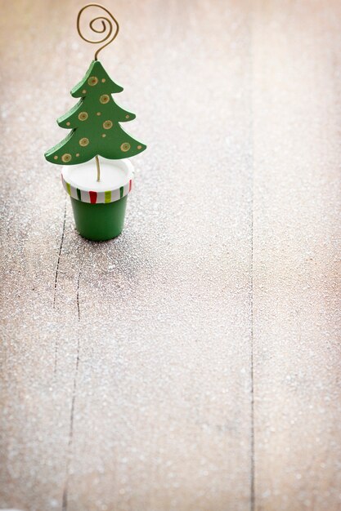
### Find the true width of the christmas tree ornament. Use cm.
5.3 cm.

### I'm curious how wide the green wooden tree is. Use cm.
5.7 cm.

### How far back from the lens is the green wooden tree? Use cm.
52.1 cm.

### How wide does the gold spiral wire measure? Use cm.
2.6 cm.

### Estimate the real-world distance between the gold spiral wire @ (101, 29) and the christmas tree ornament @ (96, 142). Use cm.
18.0 cm.

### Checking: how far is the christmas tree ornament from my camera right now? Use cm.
52.9 cm.

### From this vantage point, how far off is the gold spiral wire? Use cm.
68.3 cm.

